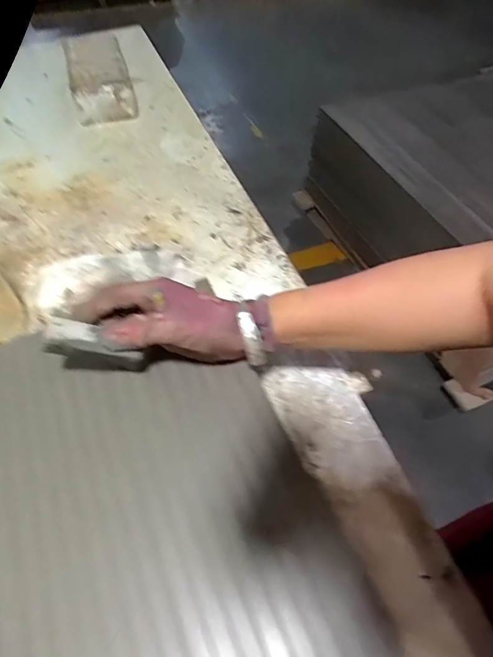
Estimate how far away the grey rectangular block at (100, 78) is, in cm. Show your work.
Endpoints: (92, 33), (109, 122)
Physical size ≈ 17.2 cm
Apparent size = √((109 − 92)² + (122 − 33)²) = 91 px
Focal length ≈ 430 px
Depth = focal length × physical size / apparent size = 430 × 17.2 / 91 = 81.3 cm
